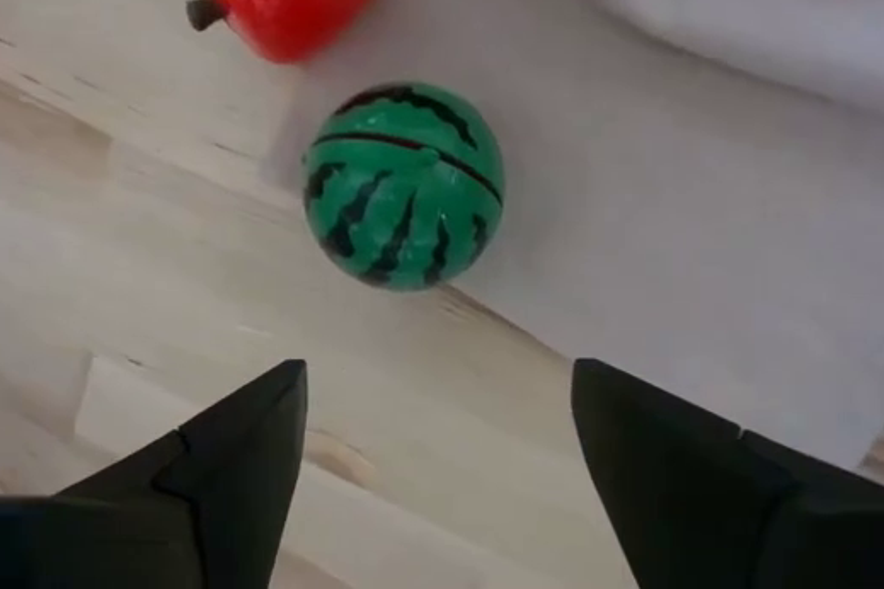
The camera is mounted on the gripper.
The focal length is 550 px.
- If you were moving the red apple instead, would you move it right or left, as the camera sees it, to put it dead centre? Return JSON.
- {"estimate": "right"}
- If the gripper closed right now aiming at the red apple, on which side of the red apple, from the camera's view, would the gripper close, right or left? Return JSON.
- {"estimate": "right"}
